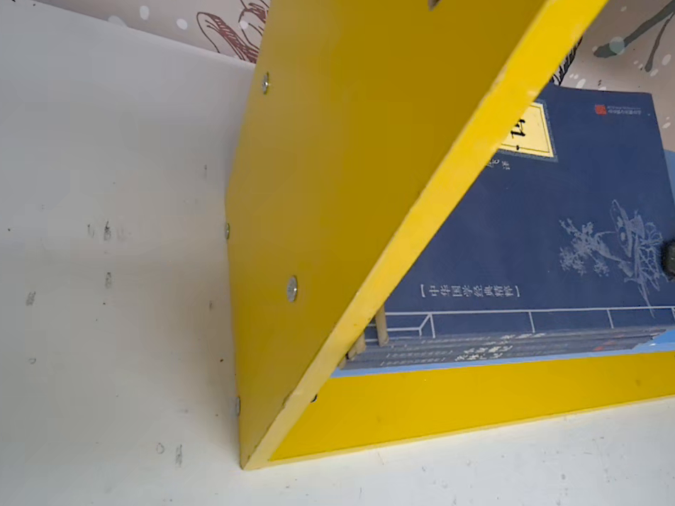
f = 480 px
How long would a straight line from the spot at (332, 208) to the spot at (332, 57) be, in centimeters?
5.4
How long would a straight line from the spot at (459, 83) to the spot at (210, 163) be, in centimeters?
34.9
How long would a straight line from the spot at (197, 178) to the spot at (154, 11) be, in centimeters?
18.1
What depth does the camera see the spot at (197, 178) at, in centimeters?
41.4
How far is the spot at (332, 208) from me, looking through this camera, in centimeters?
17.5
